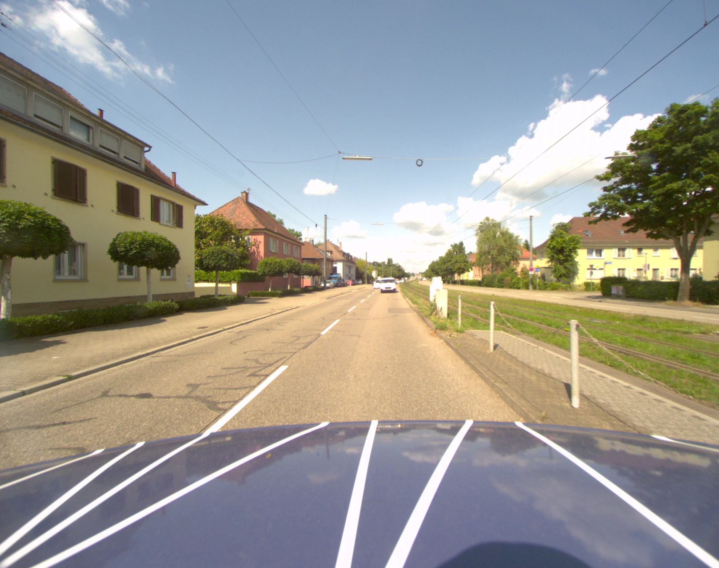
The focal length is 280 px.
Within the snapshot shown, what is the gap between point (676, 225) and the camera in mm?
15920

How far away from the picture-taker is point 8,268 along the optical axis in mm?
10001

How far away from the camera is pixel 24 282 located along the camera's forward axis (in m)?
10.4

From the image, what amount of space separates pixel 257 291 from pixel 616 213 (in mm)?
29360

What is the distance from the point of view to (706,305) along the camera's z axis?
16.8m

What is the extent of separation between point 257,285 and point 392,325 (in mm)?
20683

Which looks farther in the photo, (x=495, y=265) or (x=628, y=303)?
(x=495, y=265)

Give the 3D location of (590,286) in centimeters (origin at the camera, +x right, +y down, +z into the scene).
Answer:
(2922, 34, 3363)

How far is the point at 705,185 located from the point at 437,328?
17619 mm

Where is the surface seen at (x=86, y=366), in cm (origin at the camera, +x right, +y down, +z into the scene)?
(-546, 165, 598)

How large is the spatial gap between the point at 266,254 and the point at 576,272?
39938mm

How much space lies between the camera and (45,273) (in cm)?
1101

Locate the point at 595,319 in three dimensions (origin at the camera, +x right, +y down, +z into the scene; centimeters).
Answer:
(1035, 153, 1167)

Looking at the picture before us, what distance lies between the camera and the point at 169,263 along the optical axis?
12636mm

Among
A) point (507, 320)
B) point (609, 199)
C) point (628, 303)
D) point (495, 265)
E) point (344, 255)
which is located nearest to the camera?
point (507, 320)

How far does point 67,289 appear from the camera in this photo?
11714 millimetres

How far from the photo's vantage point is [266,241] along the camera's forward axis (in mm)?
29816

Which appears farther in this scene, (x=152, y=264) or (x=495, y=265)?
(x=495, y=265)

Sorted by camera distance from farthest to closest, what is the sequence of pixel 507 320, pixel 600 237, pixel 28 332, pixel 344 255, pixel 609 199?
1. pixel 344 255
2. pixel 600 237
3. pixel 609 199
4. pixel 507 320
5. pixel 28 332

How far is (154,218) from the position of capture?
1570 cm

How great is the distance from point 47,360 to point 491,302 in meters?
21.4

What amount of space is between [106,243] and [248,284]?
1295cm
